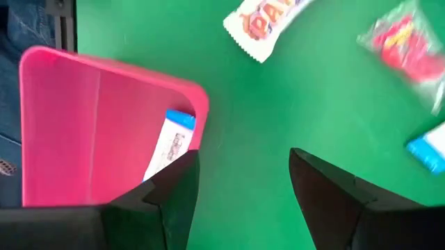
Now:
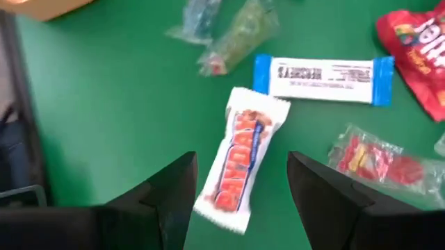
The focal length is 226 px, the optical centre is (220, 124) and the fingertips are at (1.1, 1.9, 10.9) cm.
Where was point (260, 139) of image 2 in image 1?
out of view
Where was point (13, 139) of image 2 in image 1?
out of view
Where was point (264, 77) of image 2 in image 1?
out of view
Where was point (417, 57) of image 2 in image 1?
out of view
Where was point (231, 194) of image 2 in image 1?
[267, 20]
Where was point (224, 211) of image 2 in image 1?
[252, 36]
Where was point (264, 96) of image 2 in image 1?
out of view
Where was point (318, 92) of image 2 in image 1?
out of view
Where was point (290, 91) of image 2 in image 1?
out of view
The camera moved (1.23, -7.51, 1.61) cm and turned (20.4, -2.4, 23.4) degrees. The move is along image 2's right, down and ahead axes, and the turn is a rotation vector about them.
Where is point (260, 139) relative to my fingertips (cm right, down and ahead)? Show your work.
In image 1: out of view, so can't triangulate
Depth ≈ 15.9 cm
Right of the camera = (x - centre x) * depth / focal length = (260 - 220) * 15.9 / 226 = 2.8 cm
Down from the camera = (y - centre y) * depth / focal length = (139 - 124) * 15.9 / 226 = 1.1 cm
From the fingertips = (right, down, depth) - fingertips = (2.8, 1.1, 15.9) - (1.1, 1.9, 10.9) = (1.7, -0.8, 5.0) cm
Would closing now pinch that exact spot? no
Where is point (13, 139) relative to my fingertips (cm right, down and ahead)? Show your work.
In image 1: out of view, so can't triangulate
Depth ≈ 21.2 cm
Right of the camera ≈ -19.6 cm
Down from the camera ≈ 1.5 cm
From the fingertips = (right, down, depth) - fingertips = (-19.6, 1.5, 21.2) - (1.1, 1.9, 10.9) = (-20.7, -0.4, 10.3) cm
Would closing now pinch that exact spot? no
